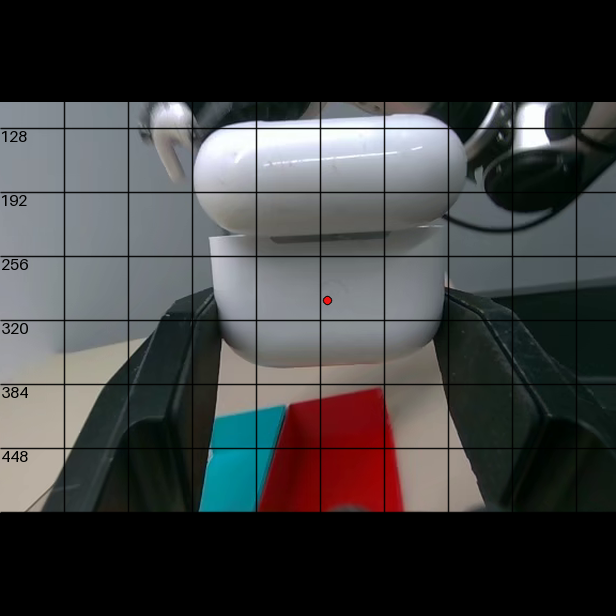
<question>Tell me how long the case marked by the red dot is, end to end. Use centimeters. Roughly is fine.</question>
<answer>Best guess, 5 cm.</answer>
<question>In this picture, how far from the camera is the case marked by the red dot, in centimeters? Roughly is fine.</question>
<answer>It's roughly 8 cm from the lens.</answer>
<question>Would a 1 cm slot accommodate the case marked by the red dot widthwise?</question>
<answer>no</answer>
